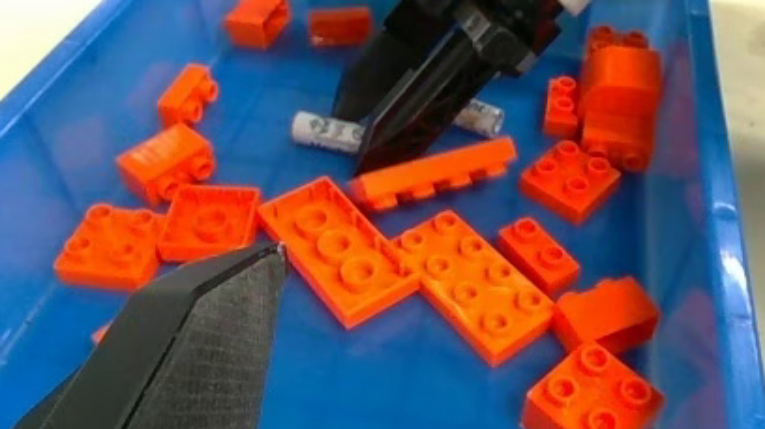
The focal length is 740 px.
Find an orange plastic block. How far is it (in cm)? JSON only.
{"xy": [492, 304], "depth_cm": 24.5}
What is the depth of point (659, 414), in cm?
21.8
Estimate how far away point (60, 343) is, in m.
0.236
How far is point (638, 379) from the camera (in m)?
0.213
